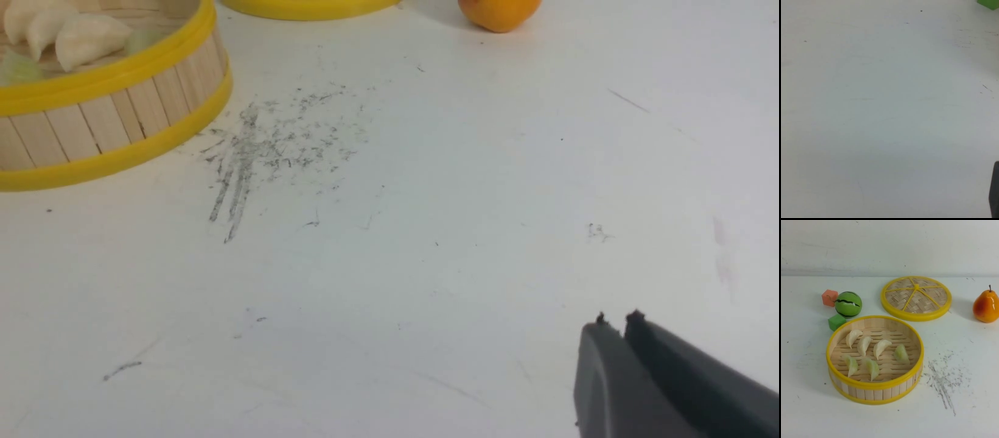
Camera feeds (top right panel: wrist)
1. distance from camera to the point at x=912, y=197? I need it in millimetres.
205 millimetres.
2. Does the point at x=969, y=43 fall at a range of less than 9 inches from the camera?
No.
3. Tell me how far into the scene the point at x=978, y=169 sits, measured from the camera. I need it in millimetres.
228 millimetres.
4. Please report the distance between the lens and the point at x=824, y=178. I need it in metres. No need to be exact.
0.21 metres.
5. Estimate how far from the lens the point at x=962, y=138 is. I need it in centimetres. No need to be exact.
25 centimetres.
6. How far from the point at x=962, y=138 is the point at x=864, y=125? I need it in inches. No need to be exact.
4 inches.
